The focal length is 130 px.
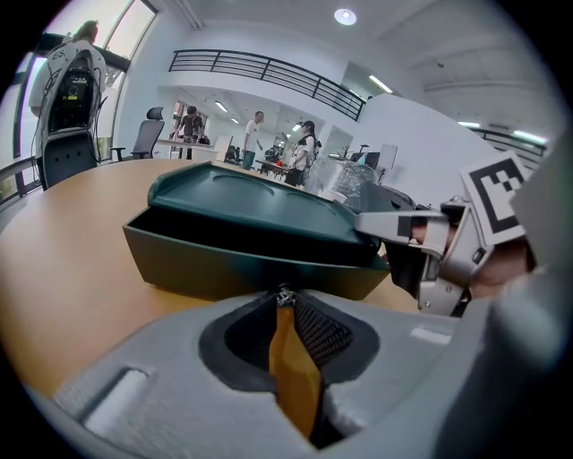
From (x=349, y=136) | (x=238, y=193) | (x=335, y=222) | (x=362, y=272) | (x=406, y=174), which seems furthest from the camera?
(x=349, y=136)

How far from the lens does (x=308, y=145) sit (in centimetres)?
195.4

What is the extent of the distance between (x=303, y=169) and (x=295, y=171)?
0.415 feet

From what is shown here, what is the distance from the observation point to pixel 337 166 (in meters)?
1.06

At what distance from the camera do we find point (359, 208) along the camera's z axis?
3.721 ft

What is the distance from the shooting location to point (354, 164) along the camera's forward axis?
39.55 inches

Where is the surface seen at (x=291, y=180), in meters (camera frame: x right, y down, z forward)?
(0.099, -0.806, 2.291)

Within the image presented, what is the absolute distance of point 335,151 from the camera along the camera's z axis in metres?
4.64

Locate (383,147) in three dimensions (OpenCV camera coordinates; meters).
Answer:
(1.616, -1.309, 1.756)

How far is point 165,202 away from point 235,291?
0.10 meters

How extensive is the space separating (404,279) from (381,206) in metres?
0.63

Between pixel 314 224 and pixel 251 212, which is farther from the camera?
pixel 314 224

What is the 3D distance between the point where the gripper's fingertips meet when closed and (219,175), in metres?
0.17

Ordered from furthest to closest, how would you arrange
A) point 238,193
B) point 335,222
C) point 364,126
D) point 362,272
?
point 364,126 → point 335,222 → point 238,193 → point 362,272

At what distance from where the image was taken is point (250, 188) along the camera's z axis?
166 mm

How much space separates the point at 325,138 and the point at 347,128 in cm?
80.8

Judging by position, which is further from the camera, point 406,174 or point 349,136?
point 349,136

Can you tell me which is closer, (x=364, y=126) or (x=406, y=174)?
(x=406, y=174)

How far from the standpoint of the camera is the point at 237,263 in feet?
0.31

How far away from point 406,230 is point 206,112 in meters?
7.49

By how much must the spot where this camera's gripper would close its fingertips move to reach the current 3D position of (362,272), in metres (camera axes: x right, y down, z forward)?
(0.067, -0.008, 0.009)

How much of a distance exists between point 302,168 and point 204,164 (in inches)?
87.66

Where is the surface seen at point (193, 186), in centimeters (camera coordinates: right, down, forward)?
(-9.3, -4.1, 11.8)

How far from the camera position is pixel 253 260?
0.313 ft

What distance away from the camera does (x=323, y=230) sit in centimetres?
13.3

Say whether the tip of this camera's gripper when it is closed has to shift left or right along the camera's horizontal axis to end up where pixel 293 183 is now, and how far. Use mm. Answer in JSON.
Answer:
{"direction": "right", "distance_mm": 123}
